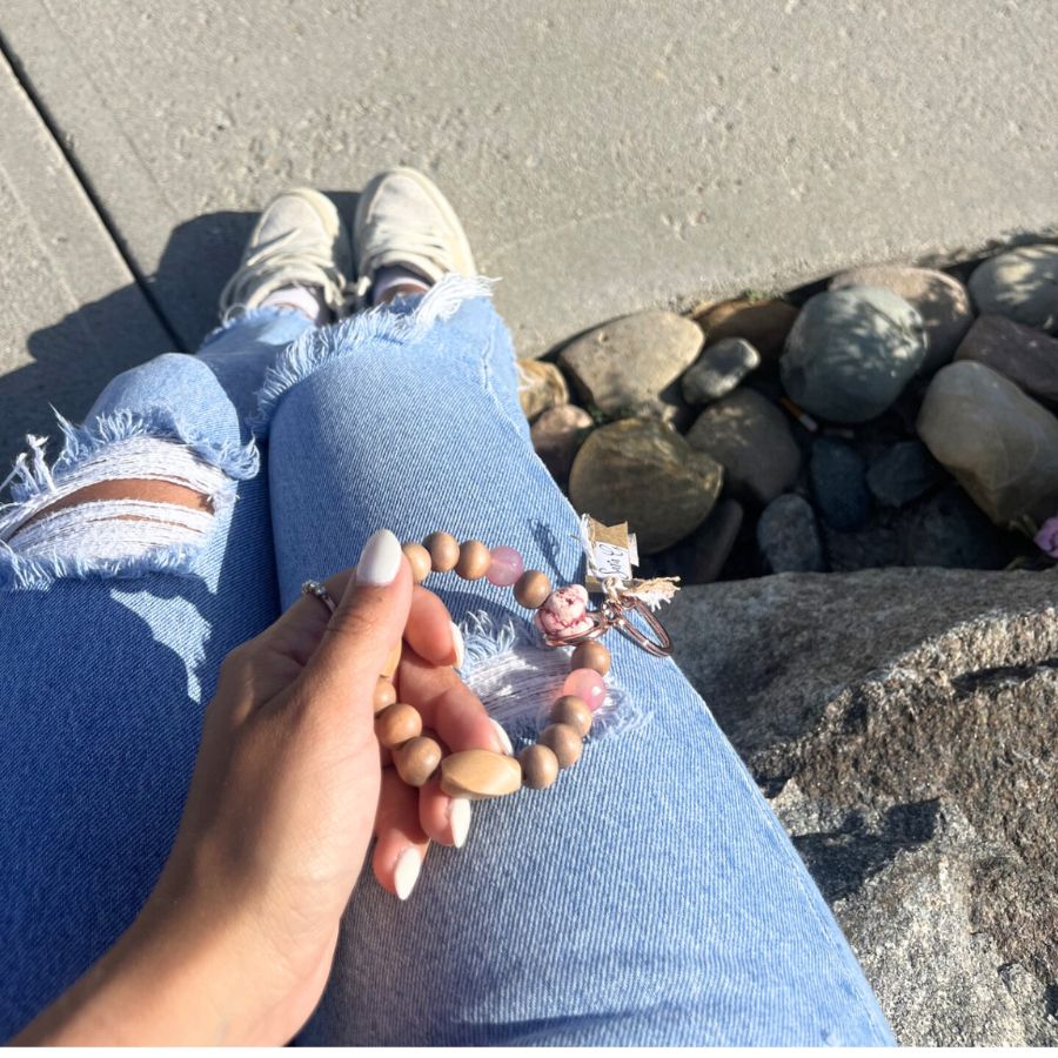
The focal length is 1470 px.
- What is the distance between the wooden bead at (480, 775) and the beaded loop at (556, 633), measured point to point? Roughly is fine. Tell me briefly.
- Going straight from the wooden bead at (480, 775) to the beaded loop at (556, 633) covers 73 mm.
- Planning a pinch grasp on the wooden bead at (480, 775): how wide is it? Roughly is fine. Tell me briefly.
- To fit around the wooden bead at (480, 775), the fingers should spread 17 mm.
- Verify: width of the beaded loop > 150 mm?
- no
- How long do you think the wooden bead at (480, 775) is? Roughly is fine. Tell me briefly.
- Judging from the image, the wooden bead at (480, 775) is about 27 mm long.
